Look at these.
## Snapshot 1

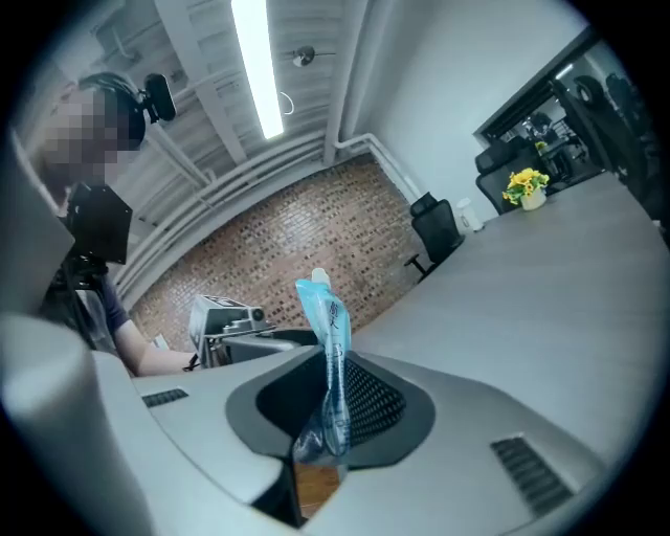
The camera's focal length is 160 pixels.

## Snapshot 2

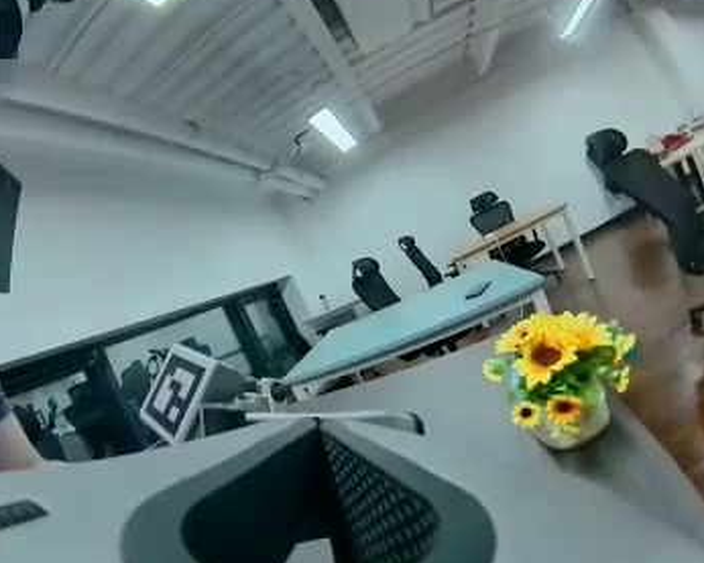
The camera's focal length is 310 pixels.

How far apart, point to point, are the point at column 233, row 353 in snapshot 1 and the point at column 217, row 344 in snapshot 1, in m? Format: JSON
{"answer_m": 0.03}

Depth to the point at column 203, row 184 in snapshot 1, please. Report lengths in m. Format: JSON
{"answer_m": 1.39}

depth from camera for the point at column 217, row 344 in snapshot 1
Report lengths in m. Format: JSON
{"answer_m": 0.15}

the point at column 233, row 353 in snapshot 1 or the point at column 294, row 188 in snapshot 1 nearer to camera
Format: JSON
{"answer": "point at column 233, row 353 in snapshot 1"}

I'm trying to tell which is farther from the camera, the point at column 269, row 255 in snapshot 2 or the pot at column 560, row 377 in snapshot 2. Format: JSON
{"answer": "point at column 269, row 255 in snapshot 2"}

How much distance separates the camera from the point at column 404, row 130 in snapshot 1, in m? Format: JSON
{"answer_m": 1.50}

